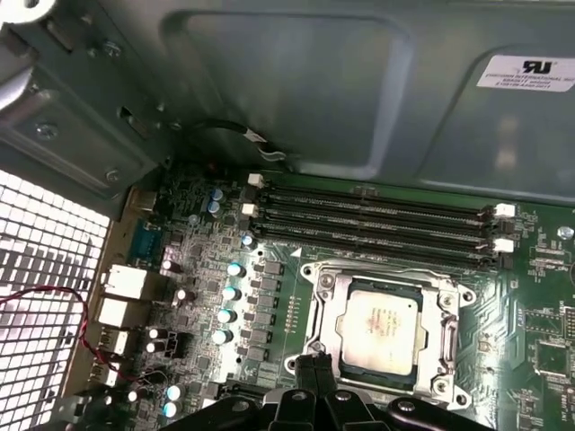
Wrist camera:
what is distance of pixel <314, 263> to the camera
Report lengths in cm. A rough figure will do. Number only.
22
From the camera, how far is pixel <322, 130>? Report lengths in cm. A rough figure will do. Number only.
19
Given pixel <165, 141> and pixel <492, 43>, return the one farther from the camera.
pixel <165, 141>
